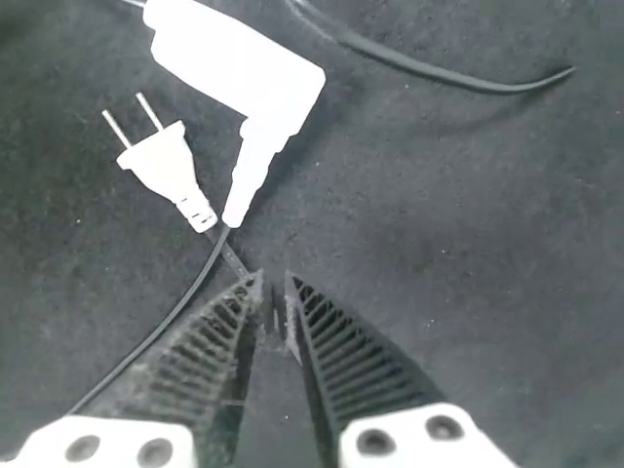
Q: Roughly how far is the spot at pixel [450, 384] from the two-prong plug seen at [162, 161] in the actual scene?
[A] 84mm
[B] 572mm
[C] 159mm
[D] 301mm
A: C
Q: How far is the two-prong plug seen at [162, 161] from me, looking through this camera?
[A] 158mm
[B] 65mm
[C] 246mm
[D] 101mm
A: A
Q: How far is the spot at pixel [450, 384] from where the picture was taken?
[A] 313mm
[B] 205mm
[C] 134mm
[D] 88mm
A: B
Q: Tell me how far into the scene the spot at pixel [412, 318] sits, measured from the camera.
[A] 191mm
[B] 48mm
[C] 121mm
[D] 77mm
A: A
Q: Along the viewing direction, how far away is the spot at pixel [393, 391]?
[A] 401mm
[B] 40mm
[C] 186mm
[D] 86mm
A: D
